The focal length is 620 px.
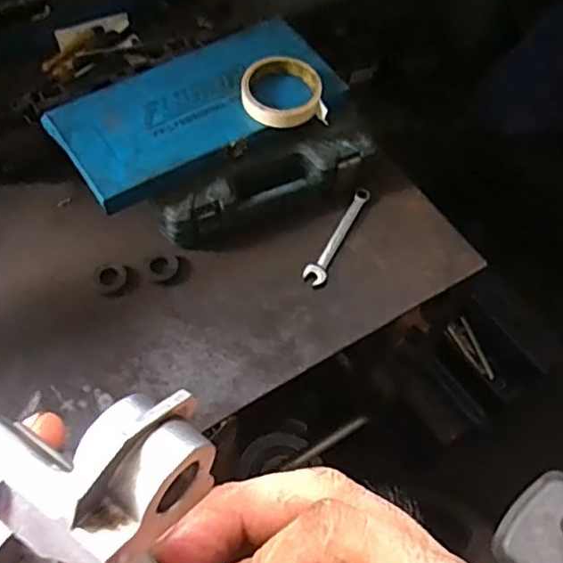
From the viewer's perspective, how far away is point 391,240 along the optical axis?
74.7 cm

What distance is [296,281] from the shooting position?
0.708 m

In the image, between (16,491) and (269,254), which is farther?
(269,254)

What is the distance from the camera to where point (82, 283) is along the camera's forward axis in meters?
0.705

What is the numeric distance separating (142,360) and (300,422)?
658mm

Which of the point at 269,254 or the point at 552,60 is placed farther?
the point at 552,60

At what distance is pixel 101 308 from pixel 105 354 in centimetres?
5.5

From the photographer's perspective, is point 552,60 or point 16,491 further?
point 552,60

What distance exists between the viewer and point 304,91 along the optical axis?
74.2 cm

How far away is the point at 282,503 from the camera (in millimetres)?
162

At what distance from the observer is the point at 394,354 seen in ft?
4.104

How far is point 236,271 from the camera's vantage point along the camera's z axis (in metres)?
0.700

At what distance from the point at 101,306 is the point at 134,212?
0.373 ft

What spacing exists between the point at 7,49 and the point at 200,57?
26.9 cm

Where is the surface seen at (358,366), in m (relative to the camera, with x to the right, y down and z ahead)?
(0.156, 0.172, 1.254)

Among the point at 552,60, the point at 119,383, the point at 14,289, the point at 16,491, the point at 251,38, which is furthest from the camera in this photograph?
the point at 552,60

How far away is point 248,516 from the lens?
16.1 cm

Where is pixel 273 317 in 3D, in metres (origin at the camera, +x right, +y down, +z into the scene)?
(-0.009, 0.040, 0.681)

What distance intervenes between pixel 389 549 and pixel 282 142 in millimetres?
628

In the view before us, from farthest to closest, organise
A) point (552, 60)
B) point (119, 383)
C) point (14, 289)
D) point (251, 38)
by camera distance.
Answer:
point (552, 60)
point (251, 38)
point (14, 289)
point (119, 383)

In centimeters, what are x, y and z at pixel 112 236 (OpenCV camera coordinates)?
(-19.4, -5.1, 71.9)

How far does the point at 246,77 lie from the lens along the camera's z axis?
2.367 ft

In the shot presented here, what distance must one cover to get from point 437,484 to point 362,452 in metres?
0.167
